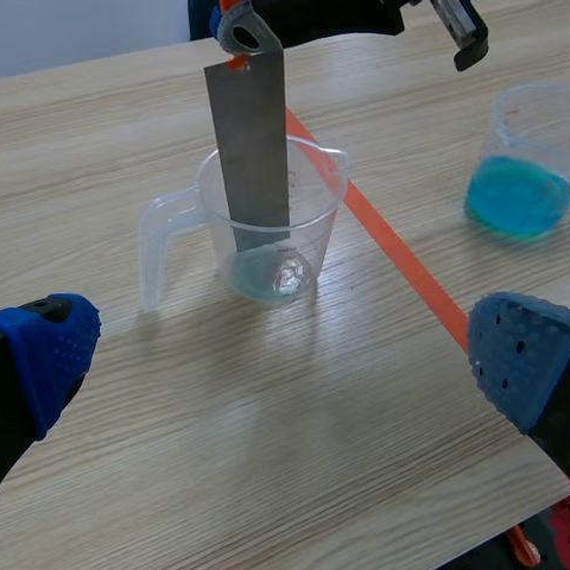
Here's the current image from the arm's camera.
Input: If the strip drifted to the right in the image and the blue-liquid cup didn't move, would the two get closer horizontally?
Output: yes
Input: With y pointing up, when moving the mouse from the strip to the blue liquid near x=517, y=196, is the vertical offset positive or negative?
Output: positive
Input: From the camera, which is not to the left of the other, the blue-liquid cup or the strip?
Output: the blue-liquid cup
